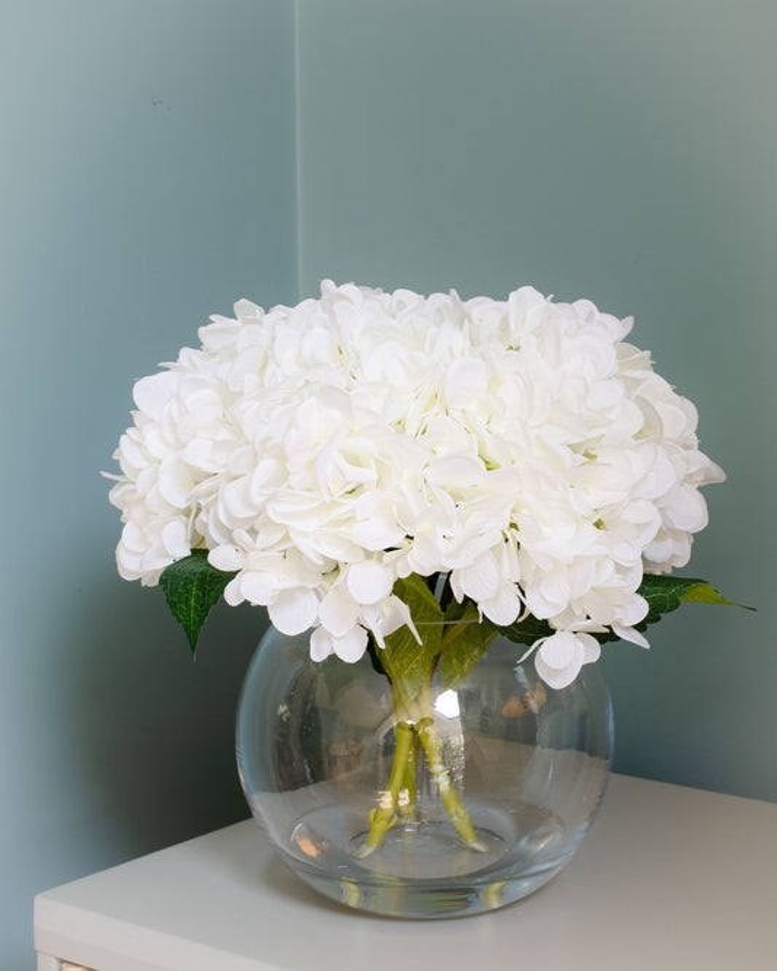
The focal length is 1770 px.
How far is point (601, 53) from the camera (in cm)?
120.3
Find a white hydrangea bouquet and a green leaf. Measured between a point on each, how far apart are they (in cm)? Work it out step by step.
White hydrangea bouquet: at (417, 483), depth ~ 85.1 cm
Green leaf: at (405, 645), depth ~ 90.7 cm
Gap in the image plane ~ 8.3 cm
Depth gap = 90.7 - 85.1 = 5.6 cm
Straight-line distance = sqrt(gap in the image plane**2 + depth gap**2) = sqrt(8.3**2 + 5.6**2) = 10.0 cm
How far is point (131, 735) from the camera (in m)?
1.208
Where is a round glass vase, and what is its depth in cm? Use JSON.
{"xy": [422, 777], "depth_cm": 91.2}
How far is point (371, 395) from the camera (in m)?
0.868
